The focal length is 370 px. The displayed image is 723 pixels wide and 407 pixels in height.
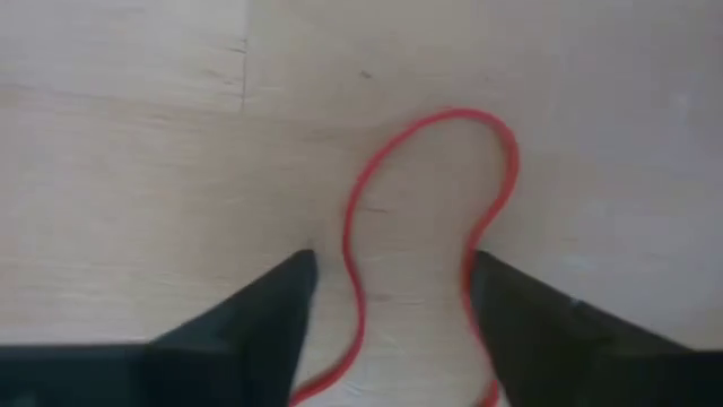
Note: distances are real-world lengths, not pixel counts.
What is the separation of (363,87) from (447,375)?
0.271ft

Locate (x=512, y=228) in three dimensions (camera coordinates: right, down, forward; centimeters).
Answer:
(3.9, 0.7, 9.5)

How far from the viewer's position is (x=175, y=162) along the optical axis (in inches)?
3.37

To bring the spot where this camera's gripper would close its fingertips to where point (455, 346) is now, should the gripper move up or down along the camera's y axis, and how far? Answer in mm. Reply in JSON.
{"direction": "down", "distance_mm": 22}

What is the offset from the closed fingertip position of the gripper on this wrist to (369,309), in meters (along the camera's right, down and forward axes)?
(-0.008, 0.010, -0.011)

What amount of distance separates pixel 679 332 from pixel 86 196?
0.164 m

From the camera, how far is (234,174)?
0.087 m

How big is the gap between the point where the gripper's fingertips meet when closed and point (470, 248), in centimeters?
2.4

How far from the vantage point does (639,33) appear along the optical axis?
0.276 ft

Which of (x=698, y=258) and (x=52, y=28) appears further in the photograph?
(x=698, y=258)

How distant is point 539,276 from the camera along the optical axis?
9.9 cm

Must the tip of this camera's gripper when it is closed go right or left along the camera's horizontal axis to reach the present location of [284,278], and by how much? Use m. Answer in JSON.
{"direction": "left", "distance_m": 0.027}

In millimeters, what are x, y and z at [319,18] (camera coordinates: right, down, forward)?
(-9, -40, 80)

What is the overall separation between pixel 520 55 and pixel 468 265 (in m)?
0.053

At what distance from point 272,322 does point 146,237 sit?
4.7 centimetres

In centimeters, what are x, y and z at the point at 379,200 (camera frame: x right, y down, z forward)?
(0.5, 0.0, 9.1)

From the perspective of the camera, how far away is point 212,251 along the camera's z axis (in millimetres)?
92

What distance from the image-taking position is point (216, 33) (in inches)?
3.12

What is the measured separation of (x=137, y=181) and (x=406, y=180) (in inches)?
2.52

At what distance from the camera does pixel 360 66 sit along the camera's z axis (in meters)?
0.083

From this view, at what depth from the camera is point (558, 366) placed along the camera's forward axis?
0.066 meters

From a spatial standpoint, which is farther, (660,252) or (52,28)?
(660,252)

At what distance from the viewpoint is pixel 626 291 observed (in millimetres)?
101
